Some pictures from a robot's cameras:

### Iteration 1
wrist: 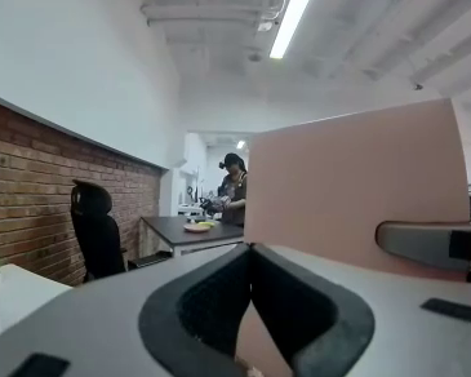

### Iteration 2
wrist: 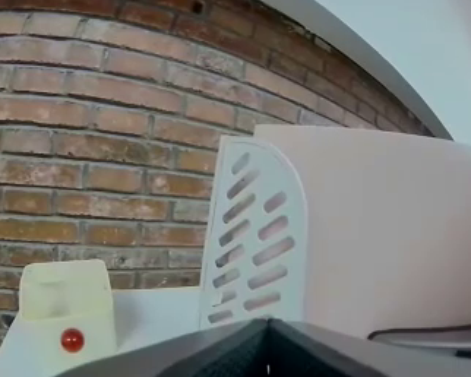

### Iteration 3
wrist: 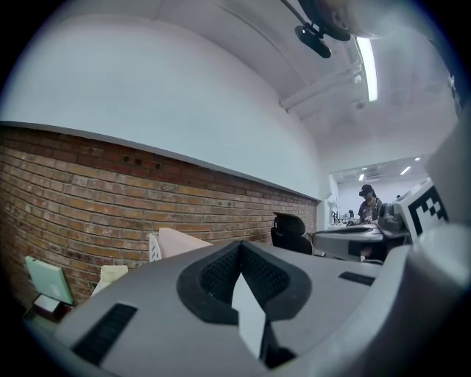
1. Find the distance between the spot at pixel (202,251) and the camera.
Approx. 9 centimeters
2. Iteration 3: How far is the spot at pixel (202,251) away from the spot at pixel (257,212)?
Approx. 98 centimeters
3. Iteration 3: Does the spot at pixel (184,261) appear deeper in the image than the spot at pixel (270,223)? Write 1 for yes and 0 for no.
0
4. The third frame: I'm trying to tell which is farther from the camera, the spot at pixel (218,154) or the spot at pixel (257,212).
The spot at pixel (257,212)
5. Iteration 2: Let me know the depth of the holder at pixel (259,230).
Approx. 18 centimeters
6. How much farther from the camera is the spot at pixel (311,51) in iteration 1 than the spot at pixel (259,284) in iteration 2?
229 centimeters
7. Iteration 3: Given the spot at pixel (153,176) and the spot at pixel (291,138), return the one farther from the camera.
The spot at pixel (291,138)
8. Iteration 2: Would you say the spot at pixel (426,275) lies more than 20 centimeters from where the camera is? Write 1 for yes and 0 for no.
0
